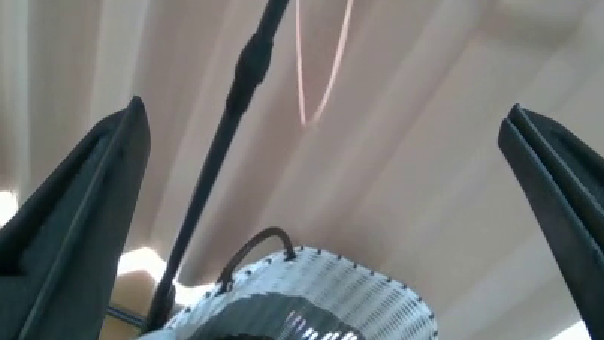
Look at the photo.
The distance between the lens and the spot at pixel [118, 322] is 1.059 meters.
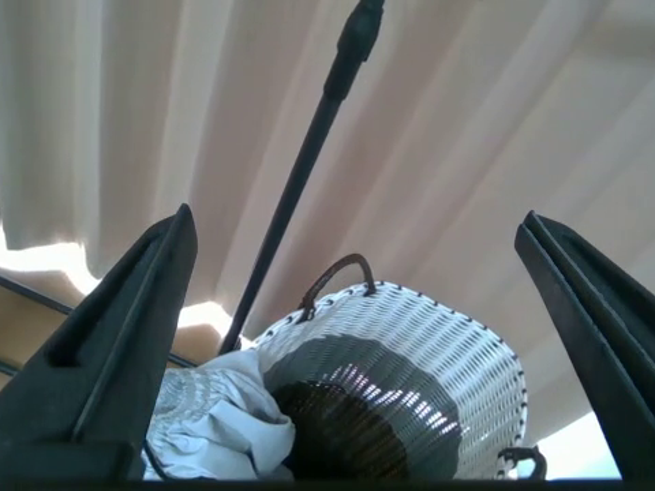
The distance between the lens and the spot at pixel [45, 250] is 0.991 meters.
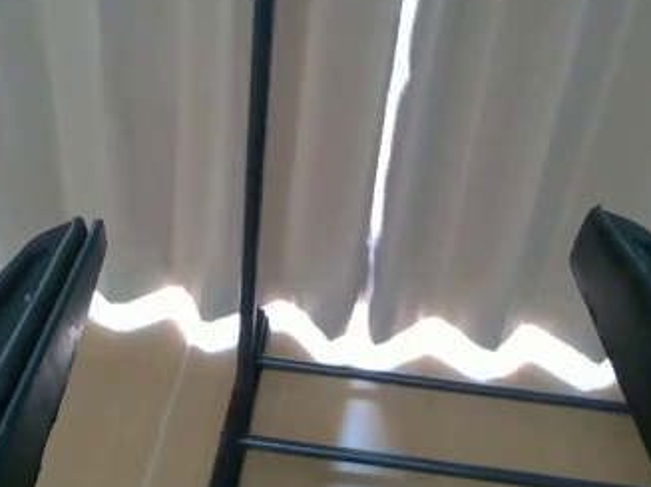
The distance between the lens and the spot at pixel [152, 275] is 1.127 meters.
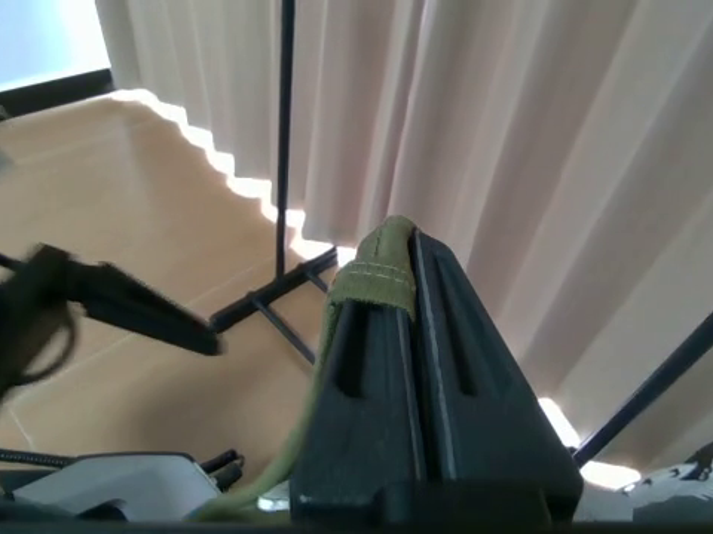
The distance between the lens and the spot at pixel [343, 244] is 1.289 meters.
